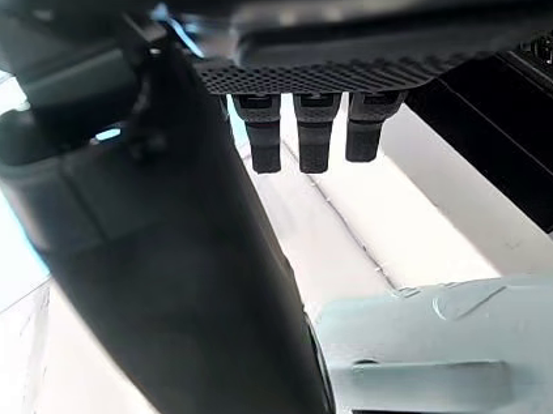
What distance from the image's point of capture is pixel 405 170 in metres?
0.276

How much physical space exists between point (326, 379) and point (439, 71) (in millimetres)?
63

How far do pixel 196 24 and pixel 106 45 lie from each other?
0.036ft

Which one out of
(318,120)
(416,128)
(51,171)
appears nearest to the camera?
(51,171)

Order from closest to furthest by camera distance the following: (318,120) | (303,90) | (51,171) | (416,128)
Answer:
(51,171), (303,90), (318,120), (416,128)

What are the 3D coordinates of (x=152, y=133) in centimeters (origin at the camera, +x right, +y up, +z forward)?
(-1.4, 0.8, 4.4)

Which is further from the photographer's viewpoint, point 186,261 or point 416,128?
point 416,128

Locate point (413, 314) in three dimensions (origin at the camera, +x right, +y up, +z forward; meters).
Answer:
(0.052, -0.041, 0.149)

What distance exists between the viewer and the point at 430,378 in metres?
0.111

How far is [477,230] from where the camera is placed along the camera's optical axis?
0.244 m

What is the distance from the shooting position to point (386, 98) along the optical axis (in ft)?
0.435

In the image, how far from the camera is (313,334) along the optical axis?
0.070m

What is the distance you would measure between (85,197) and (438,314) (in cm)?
13.1

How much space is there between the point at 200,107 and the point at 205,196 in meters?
0.011

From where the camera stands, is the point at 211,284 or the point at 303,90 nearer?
the point at 211,284

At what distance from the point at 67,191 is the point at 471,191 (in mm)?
257

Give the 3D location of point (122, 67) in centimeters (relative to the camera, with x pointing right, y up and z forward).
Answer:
(-1.8, 1.6, 4.6)

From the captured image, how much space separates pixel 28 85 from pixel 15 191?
0.013 meters

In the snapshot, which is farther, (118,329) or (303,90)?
(303,90)

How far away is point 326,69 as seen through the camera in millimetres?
76

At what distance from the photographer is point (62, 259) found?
4.7cm

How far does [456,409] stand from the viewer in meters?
0.108

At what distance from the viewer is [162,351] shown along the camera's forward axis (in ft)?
0.166
